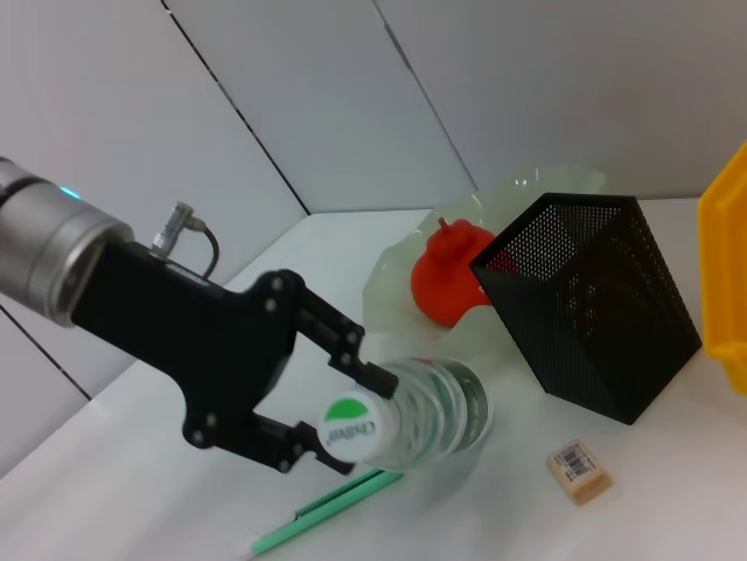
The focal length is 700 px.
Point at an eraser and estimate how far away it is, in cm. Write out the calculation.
Location: (581, 476)
Edges: (563, 449), (596, 495)
Span in pixels = √((596 − 563)² + (495 − 449)²) = 57 px
True span ≈ 3.1 cm
Depth = focal length × true span / span in pixels = 700 × 3.1 / 57 = 38.1 cm
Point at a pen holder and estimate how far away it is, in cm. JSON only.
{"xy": [577, 281], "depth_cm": 36.9}
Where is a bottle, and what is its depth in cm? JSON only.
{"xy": [437, 420], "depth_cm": 37.3}
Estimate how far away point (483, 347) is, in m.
0.538
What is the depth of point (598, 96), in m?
0.552
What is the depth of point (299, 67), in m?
0.827
